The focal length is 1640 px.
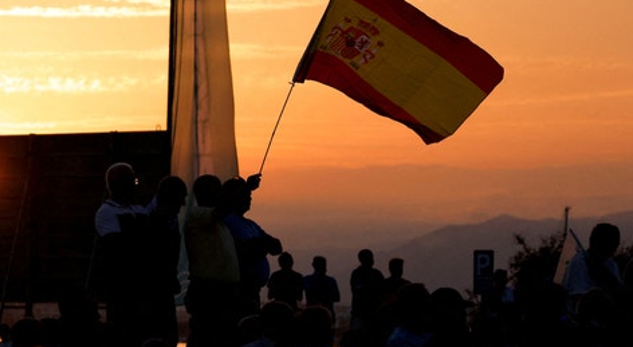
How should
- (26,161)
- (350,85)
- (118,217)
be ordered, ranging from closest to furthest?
(118,217)
(350,85)
(26,161)

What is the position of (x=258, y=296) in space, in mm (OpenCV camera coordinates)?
(-498, 1054, 14029)

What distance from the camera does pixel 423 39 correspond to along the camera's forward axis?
1565 cm

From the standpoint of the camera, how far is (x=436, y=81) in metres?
15.6

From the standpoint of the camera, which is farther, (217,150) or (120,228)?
(217,150)

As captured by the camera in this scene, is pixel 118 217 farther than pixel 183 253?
No

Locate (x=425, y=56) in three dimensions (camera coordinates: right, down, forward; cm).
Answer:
(103, -111, 1562)

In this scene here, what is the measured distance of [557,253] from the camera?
3443 cm

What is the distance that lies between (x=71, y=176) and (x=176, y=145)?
7.99 meters

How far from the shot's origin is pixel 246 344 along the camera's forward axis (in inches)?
440

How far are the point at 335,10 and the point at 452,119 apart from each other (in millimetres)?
1529

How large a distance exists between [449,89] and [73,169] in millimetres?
11157

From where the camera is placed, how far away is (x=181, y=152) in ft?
58.4

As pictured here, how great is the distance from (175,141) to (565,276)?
5.83 meters

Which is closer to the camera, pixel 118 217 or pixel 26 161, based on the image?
pixel 118 217

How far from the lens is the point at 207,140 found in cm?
1771

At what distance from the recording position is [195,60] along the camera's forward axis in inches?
703

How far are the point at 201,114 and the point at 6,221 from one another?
9413 mm

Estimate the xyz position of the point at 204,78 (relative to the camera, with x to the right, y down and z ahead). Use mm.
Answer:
(-1220, -1039, 17857)

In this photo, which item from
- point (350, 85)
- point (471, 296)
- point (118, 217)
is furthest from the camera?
point (471, 296)

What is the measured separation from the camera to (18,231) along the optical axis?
25.8m

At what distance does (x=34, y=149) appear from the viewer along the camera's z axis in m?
25.6

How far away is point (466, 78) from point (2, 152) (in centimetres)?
1215
